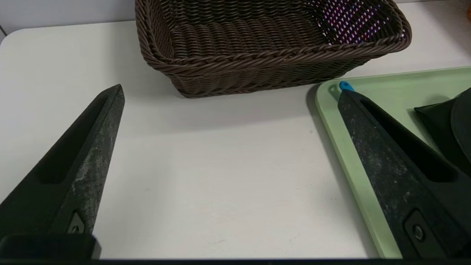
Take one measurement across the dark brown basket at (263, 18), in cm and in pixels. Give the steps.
Real size ≈ 29.5 cm
Edges: (137, 29), (395, 5)
Apparent size = √((395 - 137)² + (29 - 5)²) = 259 px
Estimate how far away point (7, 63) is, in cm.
40.9
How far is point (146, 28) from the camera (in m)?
0.307
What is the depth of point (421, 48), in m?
0.443
